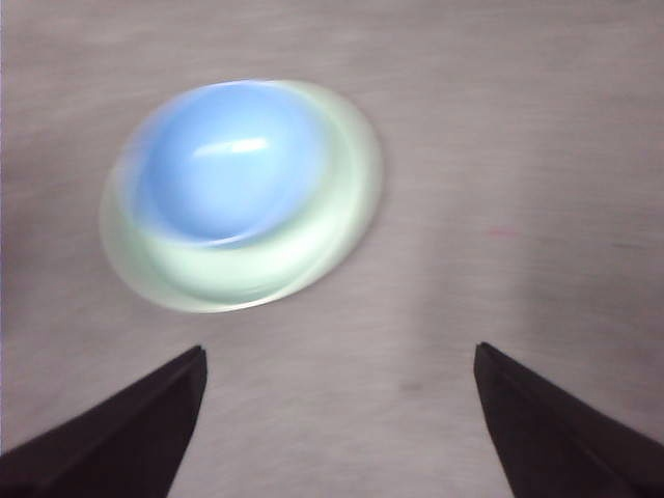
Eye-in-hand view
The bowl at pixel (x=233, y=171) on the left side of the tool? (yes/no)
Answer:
Yes.
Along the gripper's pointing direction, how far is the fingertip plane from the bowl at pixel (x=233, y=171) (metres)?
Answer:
0.291
